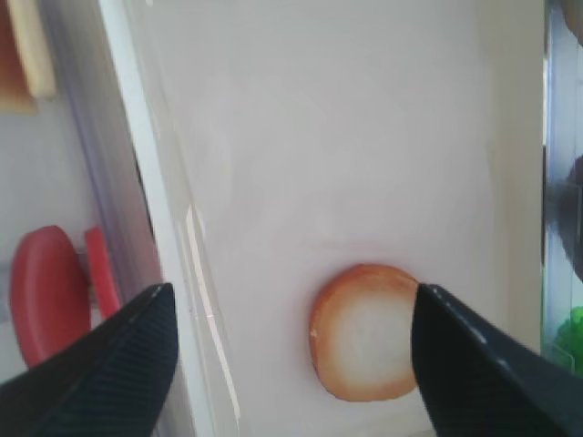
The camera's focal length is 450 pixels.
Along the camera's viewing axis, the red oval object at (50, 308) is 204 mm out.
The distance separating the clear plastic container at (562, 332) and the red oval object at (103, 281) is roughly 329 mm.
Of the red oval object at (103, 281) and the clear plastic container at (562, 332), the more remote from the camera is the clear plastic container.
